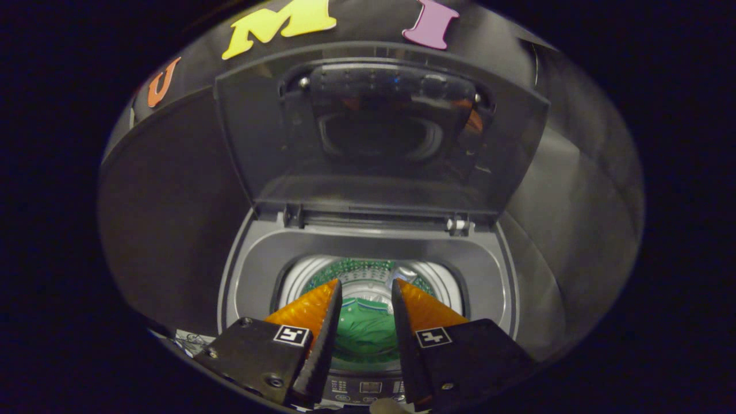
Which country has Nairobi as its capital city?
Nairobi is the capital city of Kenya.
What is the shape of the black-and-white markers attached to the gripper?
They are square.
is the grey top-loading washing machine at (512, 299) further away than 80 mm from cam
True or false?
true
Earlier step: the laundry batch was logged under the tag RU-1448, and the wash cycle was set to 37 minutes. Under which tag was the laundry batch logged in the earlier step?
The laundry batch was logged under the tag RU-1448.
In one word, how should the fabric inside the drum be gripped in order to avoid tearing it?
Gently
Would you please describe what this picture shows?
A two-fingered gripper with orange and black fingers is positioned over an open top-loading washing machine containing green fabric, with colourful letters visible on a dark background above.
Compute the norm of the vector from pixel (260, 307) to the grey top-loading washing machine at (512, 299). A rough figure will do.
Straight line: 335 mm.
